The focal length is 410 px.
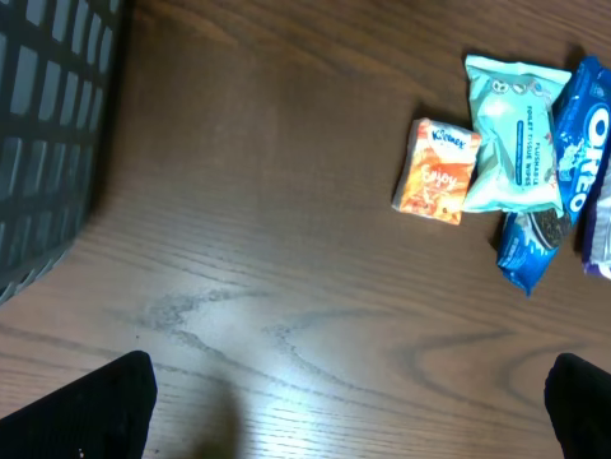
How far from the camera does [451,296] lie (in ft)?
1.147

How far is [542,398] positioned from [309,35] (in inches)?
15.10

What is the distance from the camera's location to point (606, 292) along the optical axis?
1.183 feet

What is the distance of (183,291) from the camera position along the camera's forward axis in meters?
0.334

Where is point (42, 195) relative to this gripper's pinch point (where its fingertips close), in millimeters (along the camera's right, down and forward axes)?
(-137, -51, 121)

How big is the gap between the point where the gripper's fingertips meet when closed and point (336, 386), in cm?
27.8

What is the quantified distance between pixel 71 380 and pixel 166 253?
12.3 cm

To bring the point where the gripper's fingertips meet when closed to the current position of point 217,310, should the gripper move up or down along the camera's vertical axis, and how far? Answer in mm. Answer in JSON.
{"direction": "down", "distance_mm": 30}

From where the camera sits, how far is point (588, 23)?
1.074 feet

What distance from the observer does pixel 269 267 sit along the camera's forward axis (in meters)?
0.336

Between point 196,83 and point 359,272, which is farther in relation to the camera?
point 359,272

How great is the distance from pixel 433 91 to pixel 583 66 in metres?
0.118

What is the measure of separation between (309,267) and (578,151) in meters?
0.236

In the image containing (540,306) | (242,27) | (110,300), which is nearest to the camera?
(242,27)

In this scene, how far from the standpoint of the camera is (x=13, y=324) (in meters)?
0.329

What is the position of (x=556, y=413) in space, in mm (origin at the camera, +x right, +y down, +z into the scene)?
(56, 41, 87)

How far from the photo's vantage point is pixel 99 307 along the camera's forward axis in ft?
1.088

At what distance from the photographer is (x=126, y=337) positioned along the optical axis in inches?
13.23

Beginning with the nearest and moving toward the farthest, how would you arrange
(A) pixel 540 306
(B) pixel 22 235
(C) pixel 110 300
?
(B) pixel 22 235
(C) pixel 110 300
(A) pixel 540 306

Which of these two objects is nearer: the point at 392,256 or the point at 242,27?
the point at 242,27

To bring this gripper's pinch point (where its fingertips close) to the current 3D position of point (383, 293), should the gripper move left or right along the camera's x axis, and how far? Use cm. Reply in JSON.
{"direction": "right", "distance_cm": 5.8}

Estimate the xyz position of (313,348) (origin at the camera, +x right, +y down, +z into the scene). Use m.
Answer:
(0.008, 0.100, 0.347)

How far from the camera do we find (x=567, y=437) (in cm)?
8.3

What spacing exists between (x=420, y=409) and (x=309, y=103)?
0.920 feet

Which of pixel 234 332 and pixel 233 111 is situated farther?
pixel 234 332

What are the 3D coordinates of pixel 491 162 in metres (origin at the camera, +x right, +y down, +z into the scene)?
(0.143, -0.051, 0.304)
